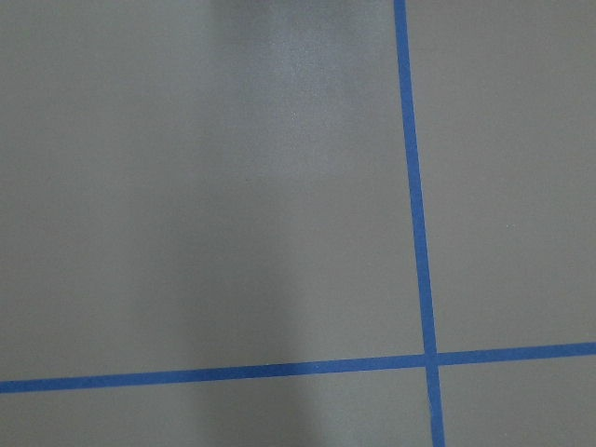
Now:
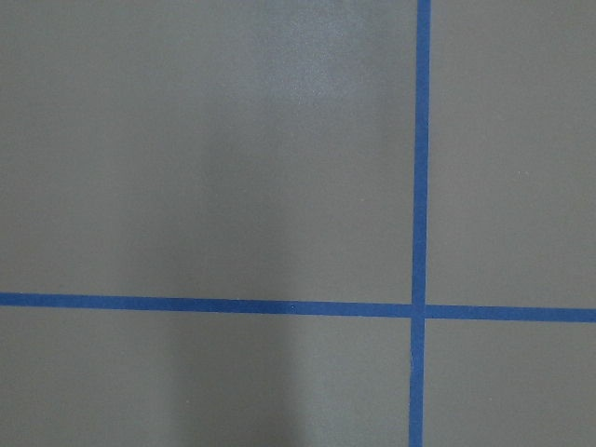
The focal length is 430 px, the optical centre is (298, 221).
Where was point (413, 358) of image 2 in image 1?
[431, 403]
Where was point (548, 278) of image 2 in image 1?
[544, 319]
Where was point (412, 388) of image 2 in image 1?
[433, 432]
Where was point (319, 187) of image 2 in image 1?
[330, 256]
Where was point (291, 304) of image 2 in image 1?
[315, 365]
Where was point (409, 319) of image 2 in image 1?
[424, 368]
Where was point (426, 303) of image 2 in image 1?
[438, 351]
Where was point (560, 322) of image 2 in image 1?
[560, 358]
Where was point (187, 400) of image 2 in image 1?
out of view
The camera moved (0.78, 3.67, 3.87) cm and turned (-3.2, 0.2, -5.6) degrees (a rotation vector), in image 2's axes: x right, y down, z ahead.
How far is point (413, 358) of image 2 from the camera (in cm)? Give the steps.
In image 1: (431, 403)
Lens distortion: small
With the camera's turn undone = (431, 403) rotated by (3.2, -0.2, 5.6) degrees = (410, 387)
Disparity in y = 387 - 358 = 29 px
Pixels from centre = 387 - 221 = 166 px
Depth = (focal length * move down - pixels from centre * move ahead) / disparity = (430 * 3.67 - 166 * 3.87) / 29 = (1578.1 - 642.42) / 29 = 935.68 / 29 = 32.3 cm
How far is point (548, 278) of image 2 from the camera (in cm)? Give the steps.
In image 1: (544, 319)
Lens distortion: small
With the camera's turn undone = (544, 319) rotated by (3.2, -0.2, 5.6) degrees = (530, 317)
Disparity in y = 317 - 278 = 39 px
Pixels from centre = 317 - 221 = 96 px
Depth = (focal length * move down - pixels from centre * move ahead) / disparity = (430 * 3.67 - 96 * 3.87) / 39 = (1578.1 - 371.52) / 39 = 1206.58 / 39 = 30.9 cm
